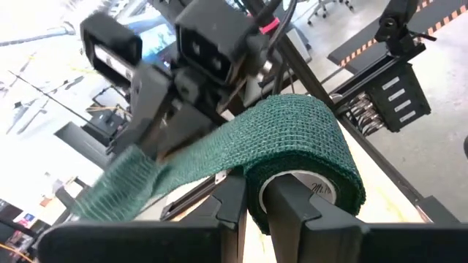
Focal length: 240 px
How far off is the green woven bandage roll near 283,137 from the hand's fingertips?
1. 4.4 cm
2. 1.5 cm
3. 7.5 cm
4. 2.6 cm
4

